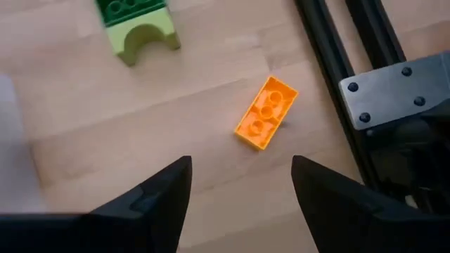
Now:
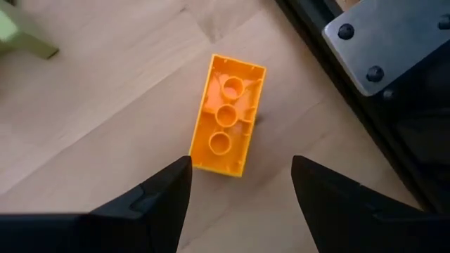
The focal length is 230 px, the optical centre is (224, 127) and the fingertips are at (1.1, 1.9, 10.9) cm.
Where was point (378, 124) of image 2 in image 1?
[360, 150]
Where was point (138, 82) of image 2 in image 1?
[217, 79]
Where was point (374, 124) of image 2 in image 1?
[358, 150]
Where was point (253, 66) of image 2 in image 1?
[291, 89]
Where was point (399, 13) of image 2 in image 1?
[391, 86]
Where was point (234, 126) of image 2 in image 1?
[269, 120]
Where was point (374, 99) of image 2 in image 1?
[360, 132]
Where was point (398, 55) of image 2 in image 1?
[382, 110]
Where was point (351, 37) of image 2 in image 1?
[355, 91]
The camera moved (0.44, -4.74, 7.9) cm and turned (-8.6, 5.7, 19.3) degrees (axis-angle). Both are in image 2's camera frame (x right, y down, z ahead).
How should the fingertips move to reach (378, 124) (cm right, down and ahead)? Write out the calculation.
Same point in image 1: (360, 150)
Lens distortion: small
Corrected for the turn = (360, 150) rotated by (8.6, -5.7, -19.3) degrees = (327, 75)
Disparity in x = 327 − 378 = -51 px
Pixels from centre = 327 − 224 = 103 px
Depth = (focal length × move right − pixels from centre × move ahead) / disparity = (230 × 0.44 − 103 × 7.9) / (-51) = (101.2 − 813.7) / (-51) = -712.5 / (-51) = 14.0 cm
Right of the camera = (x − centre x) × depth / focal length = (378 − 224) × 14.0 / 230 = 9.4 cm
Down from the camera = (y − centre y) × depth / focal length = (124 − 127) × 14.0 / 230 = -0.2 cm
Offset = (right, down, depth) − fingertips = (9.4, -0.2, 14.0) − (1.1, 1.9, 10.9) = (8.3, -2.1, 3.1) cm
Is that point where the fingertips would close? no
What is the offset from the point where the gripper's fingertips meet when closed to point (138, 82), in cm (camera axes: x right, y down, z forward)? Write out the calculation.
Same point in image 1: (217, 79)
Lens distortion: small
Corrected for the turn = (217, 79) rotated by (8.6, -5.7, -19.3) degrees = (171, 51)
Disparity in x = 171 − 138 = 33 px
Pixels from centre = 171 − 224 = -53 px
Depth = (focal length × move right − pixels from centre × move ahead) / disparity = (230 × 0.44 − (-53) × 7.9) / 33 = (101.2 − (-418.7)) / 33 = 519.9 / 33 = 15.8 cm
Right of the camera = (x − centre x) × depth / focal length = (138 − 224) × 15.8 / 230 = -5.9 cm
Down from the camera = (y − centre y) × depth / focal length = (82 − 127) × 15.8 / 230 = -3.1 cm
Offset = (right, down, depth) − fingertips = (-5.9, -3.1, 15.8) − (1.1, 1.9, 10.9) = (-7.0, -5.0, 4.9) cm
Is that point where the fingertips would close? no
